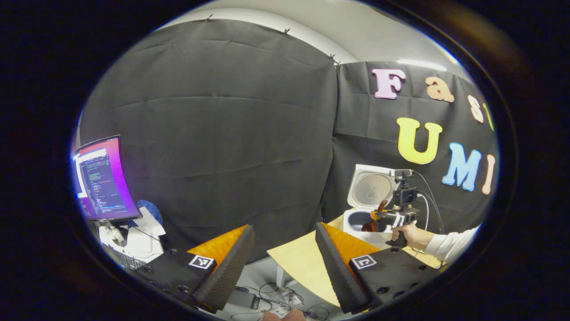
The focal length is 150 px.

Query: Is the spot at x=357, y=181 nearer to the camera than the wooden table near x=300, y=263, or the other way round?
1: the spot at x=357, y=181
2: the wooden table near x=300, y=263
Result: 2
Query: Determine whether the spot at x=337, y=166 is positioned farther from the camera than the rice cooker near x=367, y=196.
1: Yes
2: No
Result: 1
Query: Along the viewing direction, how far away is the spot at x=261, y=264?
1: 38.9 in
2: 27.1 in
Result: 1
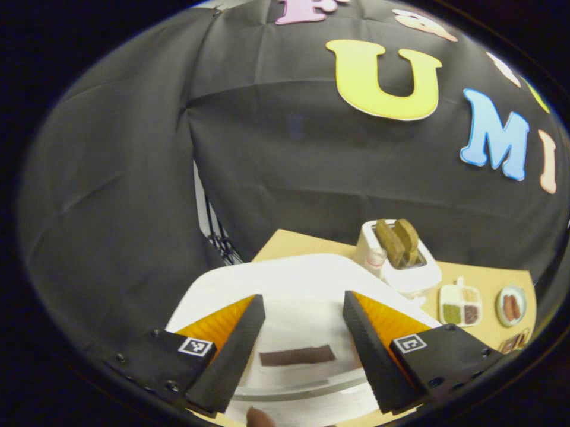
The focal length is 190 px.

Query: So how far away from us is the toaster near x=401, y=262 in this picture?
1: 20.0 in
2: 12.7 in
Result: 2
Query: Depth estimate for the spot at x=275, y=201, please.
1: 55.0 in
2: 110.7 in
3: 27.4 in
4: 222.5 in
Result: 3
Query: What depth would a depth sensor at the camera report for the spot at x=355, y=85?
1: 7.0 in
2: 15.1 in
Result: 2
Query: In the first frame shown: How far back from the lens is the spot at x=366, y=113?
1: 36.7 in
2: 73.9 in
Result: 1
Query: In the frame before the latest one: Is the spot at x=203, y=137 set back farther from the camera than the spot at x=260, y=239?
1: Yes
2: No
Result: 2
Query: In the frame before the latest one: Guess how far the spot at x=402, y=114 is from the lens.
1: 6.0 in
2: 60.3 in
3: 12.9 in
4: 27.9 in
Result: 4
